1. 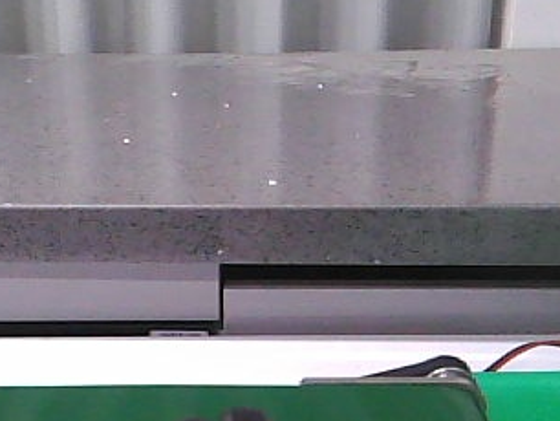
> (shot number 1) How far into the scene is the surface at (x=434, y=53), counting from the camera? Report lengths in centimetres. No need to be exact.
about 114 centimetres
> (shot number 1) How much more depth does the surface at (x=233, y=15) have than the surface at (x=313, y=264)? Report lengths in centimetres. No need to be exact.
about 48 centimetres
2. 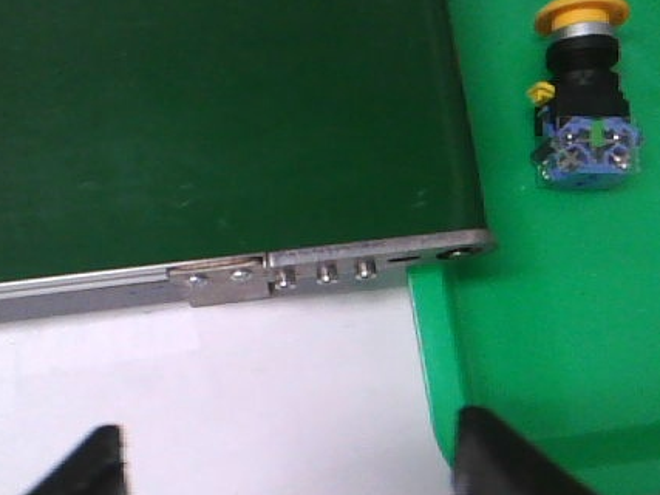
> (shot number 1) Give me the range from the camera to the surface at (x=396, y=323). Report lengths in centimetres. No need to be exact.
about 61 centimetres
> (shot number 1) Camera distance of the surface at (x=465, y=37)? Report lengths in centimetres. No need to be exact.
about 116 centimetres
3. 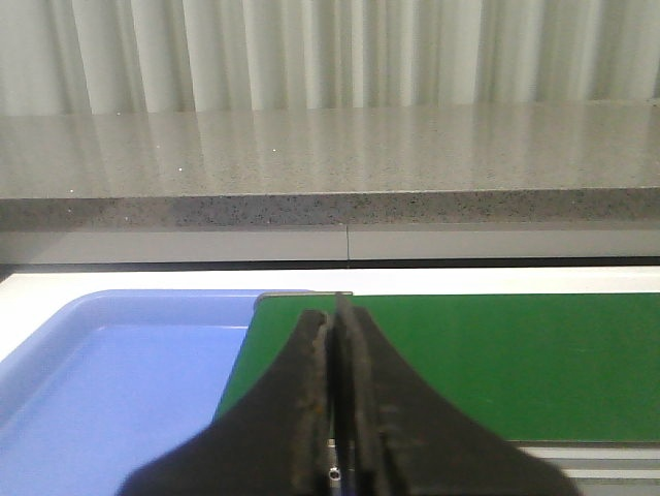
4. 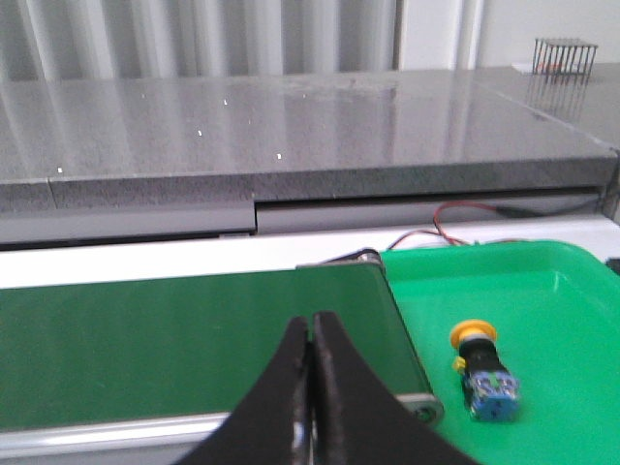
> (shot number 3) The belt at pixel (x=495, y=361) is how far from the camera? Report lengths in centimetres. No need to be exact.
about 32 centimetres
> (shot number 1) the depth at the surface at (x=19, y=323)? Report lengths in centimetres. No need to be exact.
about 60 centimetres
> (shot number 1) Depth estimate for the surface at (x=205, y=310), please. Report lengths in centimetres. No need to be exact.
about 61 centimetres
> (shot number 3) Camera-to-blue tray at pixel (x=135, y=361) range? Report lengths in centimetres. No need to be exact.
about 44 centimetres
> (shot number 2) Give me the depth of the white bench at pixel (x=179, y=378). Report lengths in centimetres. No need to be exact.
about 32 centimetres
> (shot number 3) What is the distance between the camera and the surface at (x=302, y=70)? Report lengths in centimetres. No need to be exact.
about 106 centimetres
